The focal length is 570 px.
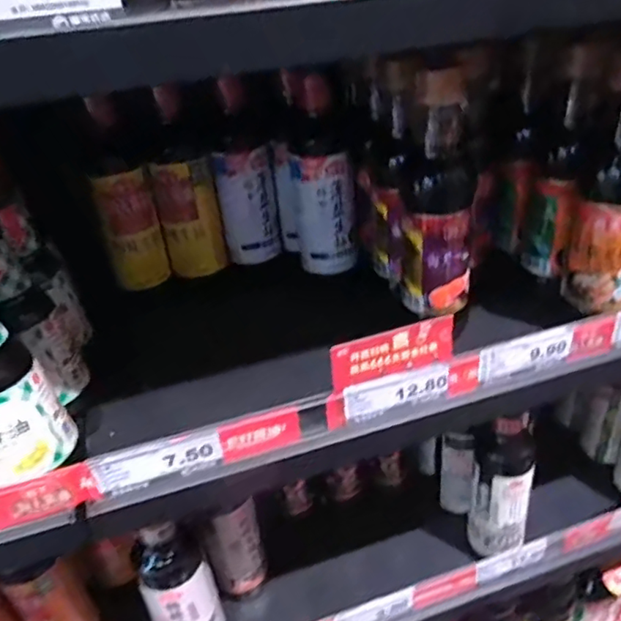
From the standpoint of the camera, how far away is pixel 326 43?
32.3 centimetres

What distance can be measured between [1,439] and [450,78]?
0.41 meters

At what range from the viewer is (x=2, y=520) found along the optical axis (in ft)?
1.30

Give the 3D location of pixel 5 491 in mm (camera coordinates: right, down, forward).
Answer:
(-206, 122, 388)

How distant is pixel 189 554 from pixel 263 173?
388 millimetres

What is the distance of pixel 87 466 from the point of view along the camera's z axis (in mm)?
398

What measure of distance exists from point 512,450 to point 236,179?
15.70 inches

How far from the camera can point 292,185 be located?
603mm

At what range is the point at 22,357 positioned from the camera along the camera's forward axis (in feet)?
1.30

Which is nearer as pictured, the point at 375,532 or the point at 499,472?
the point at 499,472

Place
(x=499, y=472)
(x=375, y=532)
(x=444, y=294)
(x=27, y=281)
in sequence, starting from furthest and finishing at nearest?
(x=375, y=532) → (x=499, y=472) → (x=444, y=294) → (x=27, y=281)

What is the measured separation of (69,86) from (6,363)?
19.5 cm

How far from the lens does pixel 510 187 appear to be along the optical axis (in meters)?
0.58

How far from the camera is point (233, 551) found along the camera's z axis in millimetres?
600

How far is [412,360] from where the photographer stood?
17.41 inches

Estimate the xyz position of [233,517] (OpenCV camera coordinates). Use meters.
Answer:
(-0.079, 0.213, 0.585)

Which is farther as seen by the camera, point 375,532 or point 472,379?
point 375,532

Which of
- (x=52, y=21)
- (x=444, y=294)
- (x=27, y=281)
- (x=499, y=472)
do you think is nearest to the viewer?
(x=52, y=21)

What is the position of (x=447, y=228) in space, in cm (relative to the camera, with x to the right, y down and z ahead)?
(11.4, -6.8, 47.6)

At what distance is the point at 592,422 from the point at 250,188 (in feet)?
1.68

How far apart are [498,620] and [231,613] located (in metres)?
0.38

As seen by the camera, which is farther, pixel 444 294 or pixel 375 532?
pixel 375 532

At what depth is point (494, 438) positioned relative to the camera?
571 millimetres
